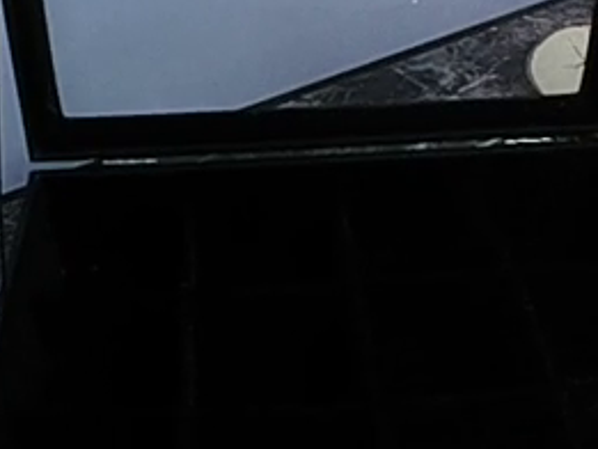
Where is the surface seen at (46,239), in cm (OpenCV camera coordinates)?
(-14.2, 1.0, 43.1)

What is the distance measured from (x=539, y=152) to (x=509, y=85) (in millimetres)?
211

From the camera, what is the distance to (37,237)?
0.417 meters

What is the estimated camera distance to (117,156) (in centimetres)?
44.5

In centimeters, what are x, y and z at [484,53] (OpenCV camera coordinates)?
(17.0, -15.1, 68.8)

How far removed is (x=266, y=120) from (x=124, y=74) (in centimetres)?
9.3

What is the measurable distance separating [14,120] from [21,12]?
149 mm

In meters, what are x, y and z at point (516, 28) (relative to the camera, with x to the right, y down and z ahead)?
(0.214, -0.184, 0.728)

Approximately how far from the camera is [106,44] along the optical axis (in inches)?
17.26

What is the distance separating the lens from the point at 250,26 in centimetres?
50.2

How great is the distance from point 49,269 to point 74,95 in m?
0.103

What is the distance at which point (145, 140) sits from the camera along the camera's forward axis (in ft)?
1.452

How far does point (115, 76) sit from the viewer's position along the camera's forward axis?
1.491 ft

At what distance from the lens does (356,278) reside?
15.97 inches

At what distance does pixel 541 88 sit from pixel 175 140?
12.32 inches

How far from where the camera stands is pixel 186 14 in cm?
46.5

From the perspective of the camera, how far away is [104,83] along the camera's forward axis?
452mm
